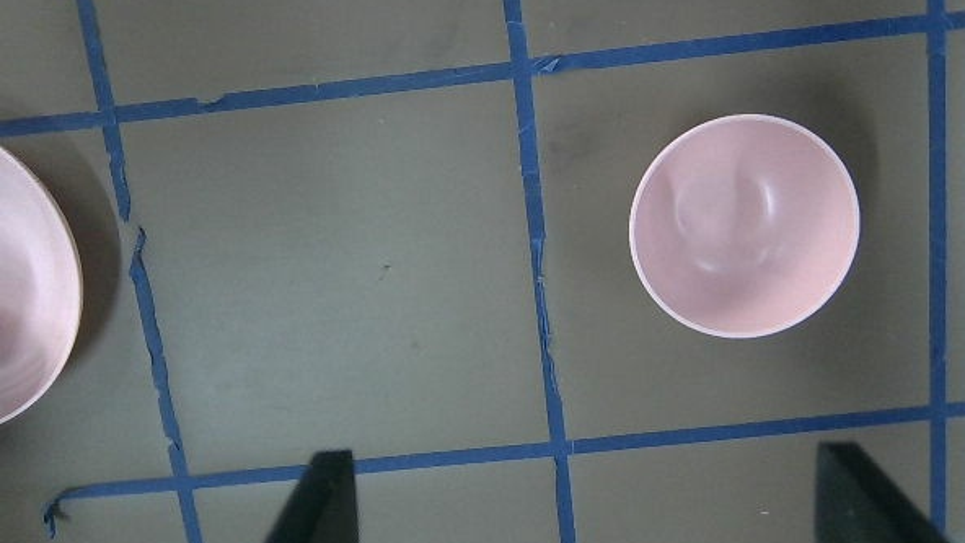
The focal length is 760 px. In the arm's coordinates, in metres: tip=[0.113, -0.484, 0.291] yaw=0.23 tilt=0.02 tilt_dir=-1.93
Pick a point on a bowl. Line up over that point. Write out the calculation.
Bowl: at (744, 212)
Going straight down, the gripper lands at: (554, 230)
Error right in the picture ≈ 0.109 m
Error up in the picture ≈ 0.010 m
Picture right, in the arm's axes = (cos(yaw), sin(yaw)) = (cos(0.23), sin(0.23)) = (0.974, 0.228)
Picture up, in the arm's axes = (-sin(yaw), cos(yaw)) = (-0.228, 0.974)
Move = error right × picture right + error up × picture up = 0.109 × (0.974, 0.228) + 0.010 × (-0.228, 0.974) = (0.104, 0.035) m
Goal = tip + move = (0.113, -0.484) + (0.104, 0.035) = (0.217, -0.449) m
Distance to move = √(0.104² + 0.035²) = 0.110 m
Already lined up (within 0.02 m)? 0.110 ≥ 0.02, so no
